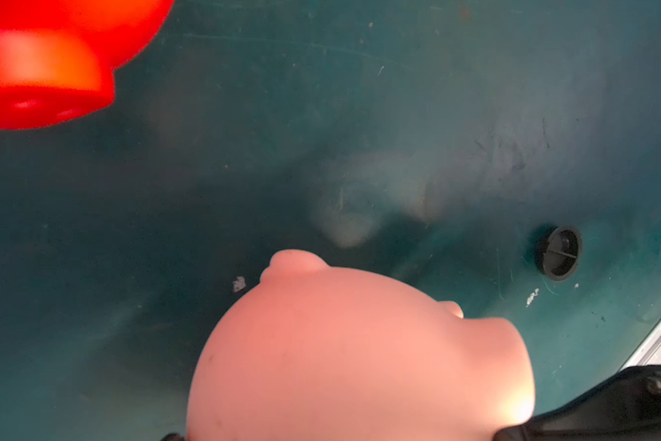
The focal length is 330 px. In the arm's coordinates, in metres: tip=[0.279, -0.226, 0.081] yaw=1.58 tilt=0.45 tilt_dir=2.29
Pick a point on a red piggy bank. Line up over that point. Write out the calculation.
Red piggy bank: pixel (26, 39)
Where the gripper would land: (335, 421)
Gap right in the picture ≈ -0.059 m
Gap up in the picture ≈ 0.089 m
Picture right, in the arm's axes = (cos(yaw), sin(yaw)) = (cos(1.58), sin(1.58)) = (-0.009, 1.000)
Picture up, in the arm's axes = (-sin(yaw), cos(yaw)) = (-1.000, -0.009)
Move = gap right · picture right + gap up · picture up = -0.059 · (-0.009, 1.000) + 0.089 · (-1.000, -0.009) = (-0.088, -0.060) m
Target = tip + move = (0.279, -0.226) + (-0.088, -0.060) = (0.191, -0.286) m
Length of the move = √((-0.088)² + (-0.060)²) = 0.107 m
Lined up to begin with (within 0.02 m)? 0.107 ≥ 0.02, so no
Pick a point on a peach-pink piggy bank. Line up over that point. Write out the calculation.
Peach-pink piggy bank: pixel (354, 398)
Where the gripper would land: (335, 421)
Gap right in the picture ≈ 0.000 m
Gap up in the picture ≈ 0.015 m
Picture right, in the arm's axes = (cos(yaw), sin(yaw)) = (cos(1.58), sin(1.58)) = (-0.009, 1.000)
Picture up, in the arm's axes = (-sin(yaw), cos(yaw)) = (-1.000, -0.009)
Move = gap right · picture right + gap up · picture up = 0.000 · (-0.009, 1.000) + 0.015 · (-1.000, -0.009) = (-0.015, 0.000) m
Target = tip + move = (0.279, -0.226) + (-0.015, 0.000) = (0.264, -0.226) m
Length of the move = √((-0.015)² + 0.000²) = 0.015 m
Lined up to begin with (within 0.02 m)? 0.015 < 0.02, so yes
